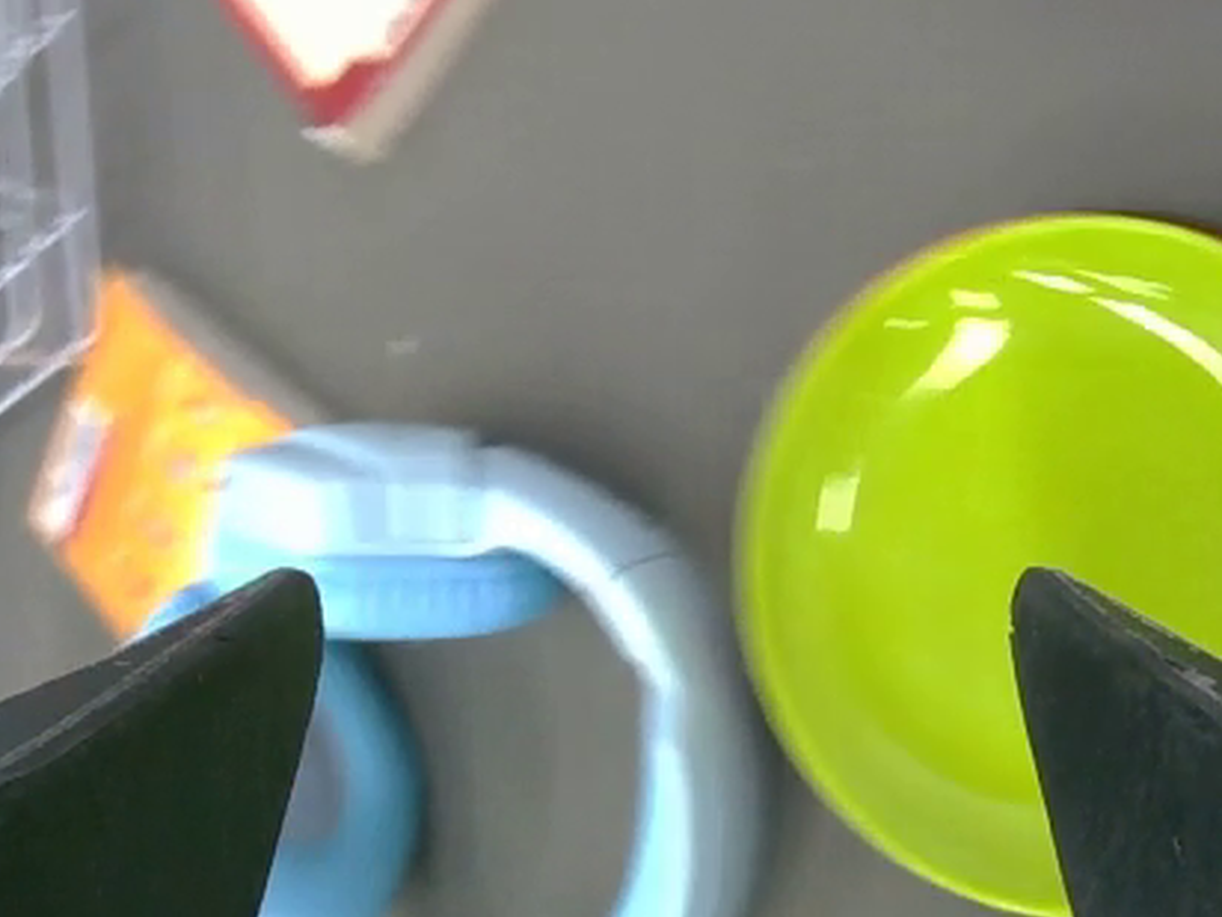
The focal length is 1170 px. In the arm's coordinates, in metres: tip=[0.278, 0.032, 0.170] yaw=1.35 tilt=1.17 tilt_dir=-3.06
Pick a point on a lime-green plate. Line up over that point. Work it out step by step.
Lime-green plate: pixel (1113, 402)
Where the gripper would land: (1053, 627)
Error right in the image ≈ 0.023 m
Error up in the image ≈ 0.050 m
Image right, in the arm's axes = (cos(yaw), sin(yaw)) = (cos(1.35), sin(1.35)) = (0.219, 0.976)
Image up, in the arm's axes = (-sin(yaw), cos(yaw)) = (-0.976, 0.219)
Move = error right × image right + error up × image up = 0.023 × (0.219, 0.976) + 0.050 × (-0.976, 0.219) = (-0.044, 0.033) m
New position = tip + move = (0.278, 0.032) + (-0.044, 0.033) = (0.234, 0.065) m
Distance to move = √((-0.044)² + 0.033²) = 0.055 m
Lined up to begin with (within 0.02 m)? 0.055 ≥ 0.02, so no
